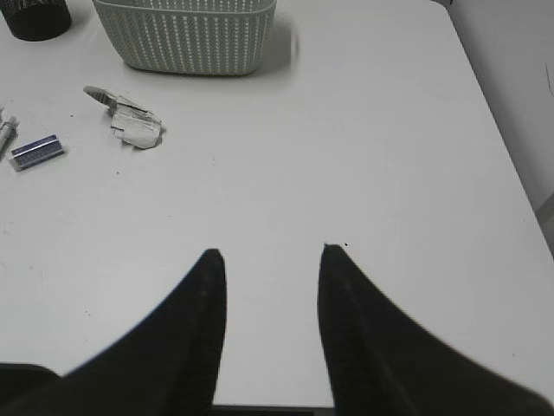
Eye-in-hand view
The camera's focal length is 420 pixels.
Toward the basket near (x=186, y=35) in the image: is the waste paper near (x=130, y=120) moved up or down?
[A] down
[B] up
[B] up
which way from the gripper is the basket near (x=186, y=35) in the image, left or right?
[A] left
[B] right
[A] left
In terms of the image's left and right, which way does the waste paper near (x=130, y=120) go to reach the eraser?
[A] right
[B] left
[B] left
Starting at the eraser in the picture, would you move down or up to reach the basket near (x=186, y=35)?
[A] down
[B] up
[B] up
